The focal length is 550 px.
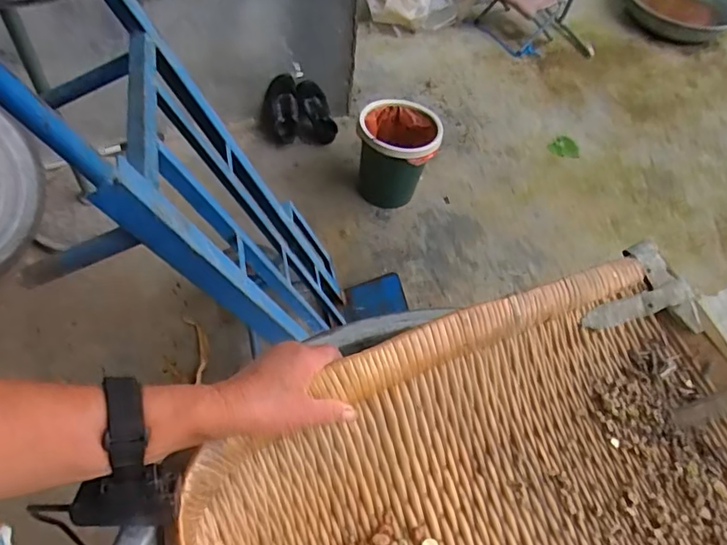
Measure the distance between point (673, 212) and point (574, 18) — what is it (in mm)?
945

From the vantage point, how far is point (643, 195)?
1.82 meters

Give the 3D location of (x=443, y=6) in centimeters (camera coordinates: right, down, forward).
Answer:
(29.6, -98.0, 201.5)

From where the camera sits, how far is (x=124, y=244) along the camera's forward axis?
0.71m

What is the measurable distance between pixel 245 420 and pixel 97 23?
126.0cm

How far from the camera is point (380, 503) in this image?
521 millimetres

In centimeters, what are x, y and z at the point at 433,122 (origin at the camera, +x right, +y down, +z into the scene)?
(20.2, -43.3, 157.7)

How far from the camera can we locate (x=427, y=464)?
525 mm

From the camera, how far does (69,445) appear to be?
34.9cm

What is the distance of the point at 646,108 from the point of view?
6.494ft

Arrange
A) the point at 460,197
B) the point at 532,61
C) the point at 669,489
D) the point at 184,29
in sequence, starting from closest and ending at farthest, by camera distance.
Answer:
the point at 669,489, the point at 184,29, the point at 460,197, the point at 532,61

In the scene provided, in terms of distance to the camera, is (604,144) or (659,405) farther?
(604,144)

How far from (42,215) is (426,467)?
1427mm

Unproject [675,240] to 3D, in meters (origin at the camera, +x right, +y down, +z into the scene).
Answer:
(0.995, -0.102, 1.743)

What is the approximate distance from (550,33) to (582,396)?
6.267 feet

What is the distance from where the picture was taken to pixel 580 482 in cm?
50.9

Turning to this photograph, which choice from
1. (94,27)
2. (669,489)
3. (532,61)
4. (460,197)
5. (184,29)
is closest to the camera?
(669,489)

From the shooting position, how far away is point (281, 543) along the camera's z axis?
0.50 meters

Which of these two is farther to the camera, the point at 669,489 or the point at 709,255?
the point at 709,255

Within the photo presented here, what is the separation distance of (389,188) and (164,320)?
0.75 metres

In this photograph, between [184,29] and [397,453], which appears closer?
[397,453]

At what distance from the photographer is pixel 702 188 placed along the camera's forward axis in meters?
1.79

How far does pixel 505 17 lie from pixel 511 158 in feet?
1.95
